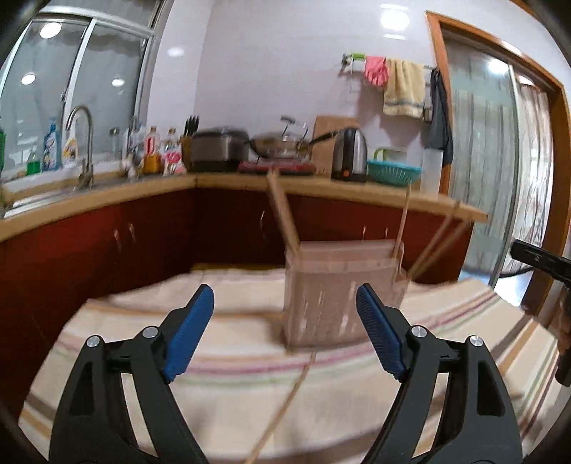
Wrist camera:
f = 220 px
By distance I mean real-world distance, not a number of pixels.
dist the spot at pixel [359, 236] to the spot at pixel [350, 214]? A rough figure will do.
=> 78 millimeters
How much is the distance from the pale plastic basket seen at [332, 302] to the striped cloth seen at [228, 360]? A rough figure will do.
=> 161 millimeters
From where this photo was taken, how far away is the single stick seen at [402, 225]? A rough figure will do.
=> 314 millimeters
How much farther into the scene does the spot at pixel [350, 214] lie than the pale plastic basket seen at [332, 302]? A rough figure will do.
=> 428 millimeters
